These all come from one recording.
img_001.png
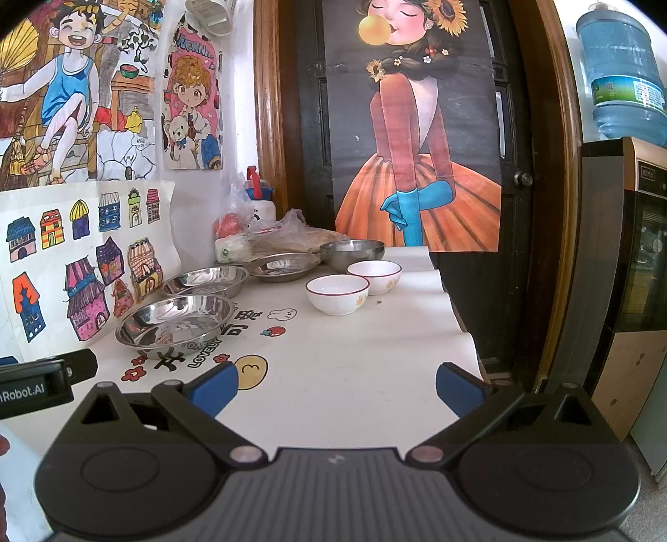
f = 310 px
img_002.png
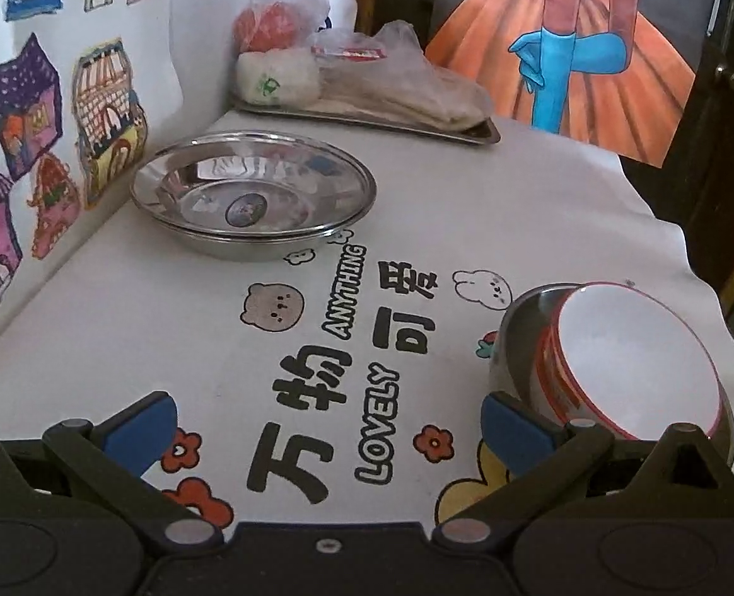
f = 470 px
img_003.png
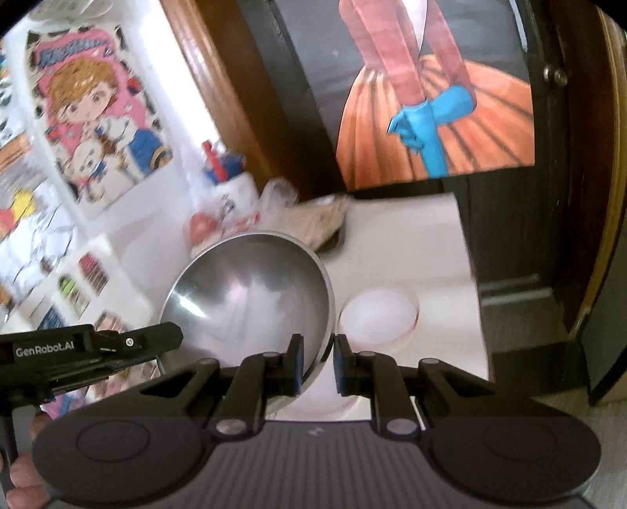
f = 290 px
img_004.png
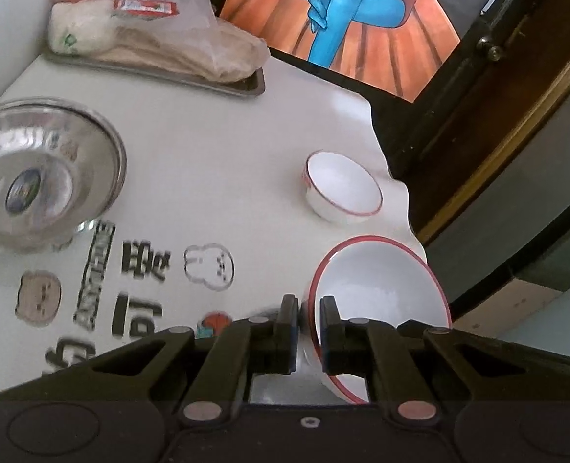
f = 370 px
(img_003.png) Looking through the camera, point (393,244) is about 451 millimeters away.
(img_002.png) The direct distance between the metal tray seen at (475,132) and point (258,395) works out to 430 millimeters.
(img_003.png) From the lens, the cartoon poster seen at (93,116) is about 340 millimeters away.
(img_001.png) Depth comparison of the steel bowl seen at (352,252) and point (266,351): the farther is the steel bowl seen at (352,252).
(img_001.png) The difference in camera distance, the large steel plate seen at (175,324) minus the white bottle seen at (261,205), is -354 millimeters.
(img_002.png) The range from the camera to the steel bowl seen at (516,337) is 189 millimeters.
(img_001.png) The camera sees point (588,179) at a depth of 635 millimeters.
